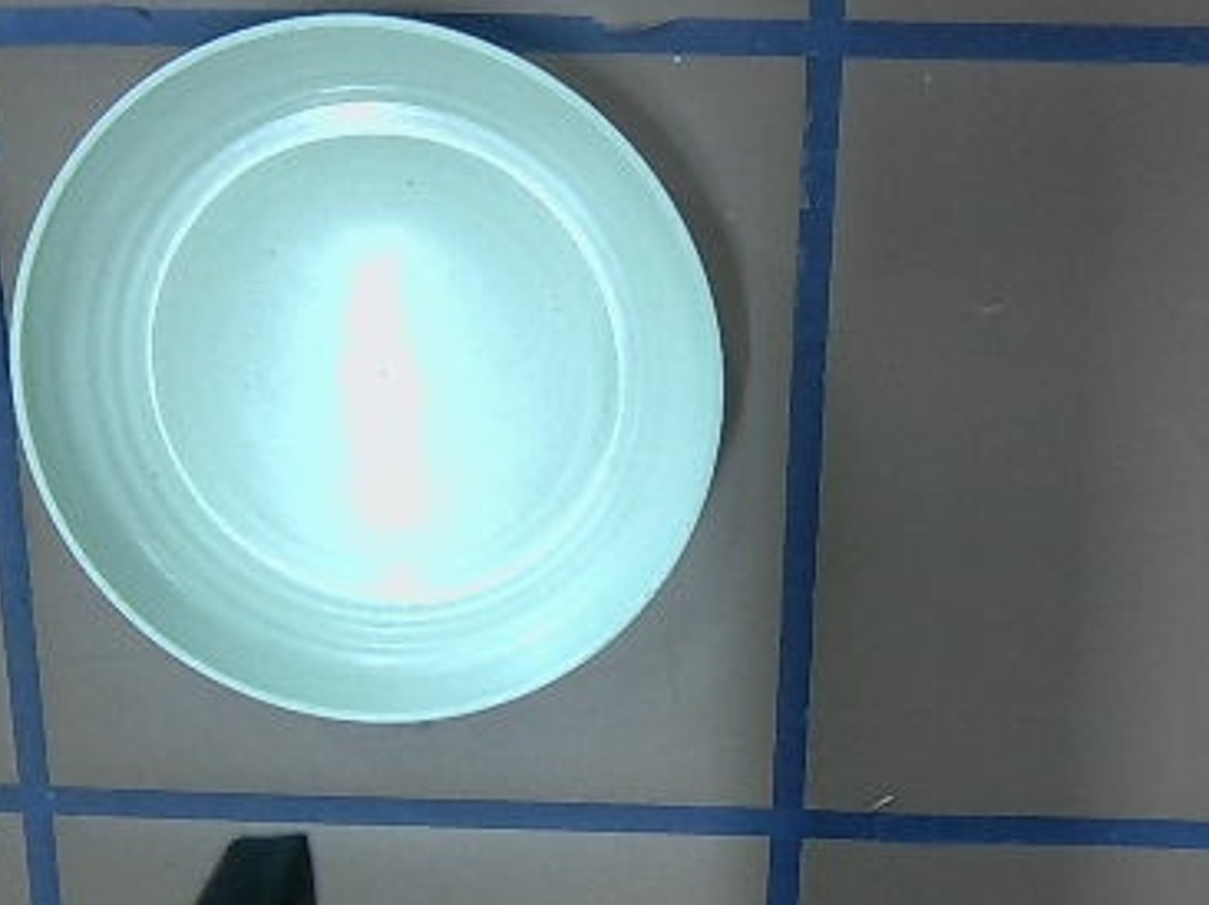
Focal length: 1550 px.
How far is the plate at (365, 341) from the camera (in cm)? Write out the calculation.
Real span ≈ 19.6 cm
Edge pixels: (14, 369), (721, 369)
Span in pixels = 721 - 14 = 707 px
Distance = focal length * real span / span in pixels = 1550 * 19.6 / 707 = 43.0 cm
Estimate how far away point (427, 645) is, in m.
0.460
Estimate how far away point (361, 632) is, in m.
0.461
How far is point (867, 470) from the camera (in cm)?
45.4
